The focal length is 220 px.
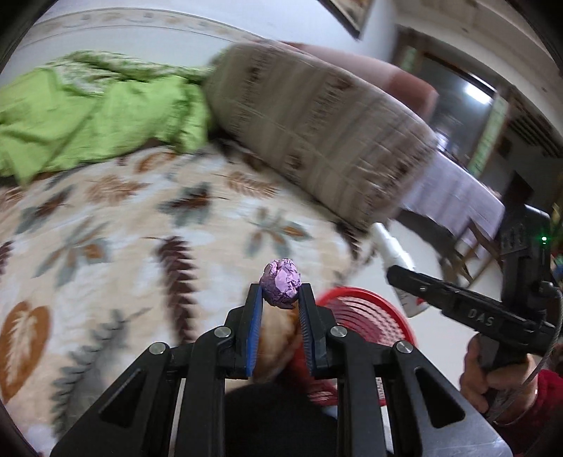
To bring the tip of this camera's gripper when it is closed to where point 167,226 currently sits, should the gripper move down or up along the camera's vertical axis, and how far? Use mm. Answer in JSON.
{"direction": "up", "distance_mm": 48}

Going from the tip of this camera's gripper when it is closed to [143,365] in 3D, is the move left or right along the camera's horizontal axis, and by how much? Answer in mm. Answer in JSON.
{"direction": "left", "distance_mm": 45}

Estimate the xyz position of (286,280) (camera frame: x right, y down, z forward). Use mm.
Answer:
(3, 26, 120)

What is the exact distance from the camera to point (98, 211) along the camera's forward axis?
309 millimetres

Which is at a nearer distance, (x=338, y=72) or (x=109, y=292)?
(x=109, y=292)

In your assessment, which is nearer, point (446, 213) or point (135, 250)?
point (135, 250)

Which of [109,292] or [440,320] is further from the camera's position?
[440,320]

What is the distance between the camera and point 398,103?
0.378 meters

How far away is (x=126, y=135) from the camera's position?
0.474m

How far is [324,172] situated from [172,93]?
587 millimetres

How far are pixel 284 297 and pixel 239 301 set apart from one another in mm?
178

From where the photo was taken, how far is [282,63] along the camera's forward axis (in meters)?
0.478

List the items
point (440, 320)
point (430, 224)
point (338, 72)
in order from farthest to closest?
point (430, 224) → point (440, 320) → point (338, 72)

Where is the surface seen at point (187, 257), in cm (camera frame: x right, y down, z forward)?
(-14.2, 3.6, 30.6)

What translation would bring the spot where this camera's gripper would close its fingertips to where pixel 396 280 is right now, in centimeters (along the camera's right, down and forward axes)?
(9.7, 0.4, 2.9)

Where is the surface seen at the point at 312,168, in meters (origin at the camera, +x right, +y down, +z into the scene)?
(0.084, -0.173, 0.546)

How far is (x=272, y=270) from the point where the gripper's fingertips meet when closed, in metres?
0.016

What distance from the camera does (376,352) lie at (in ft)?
0.214

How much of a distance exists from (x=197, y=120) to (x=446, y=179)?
6.055 ft

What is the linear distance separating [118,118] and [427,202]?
2.106 metres

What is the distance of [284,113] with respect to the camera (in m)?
0.539

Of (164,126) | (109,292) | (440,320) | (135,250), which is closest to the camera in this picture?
(109,292)

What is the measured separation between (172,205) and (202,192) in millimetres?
87

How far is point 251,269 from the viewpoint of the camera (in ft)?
1.079

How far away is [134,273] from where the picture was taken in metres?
0.251

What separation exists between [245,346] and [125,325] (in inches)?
8.67

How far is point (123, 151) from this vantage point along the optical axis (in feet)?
1.619
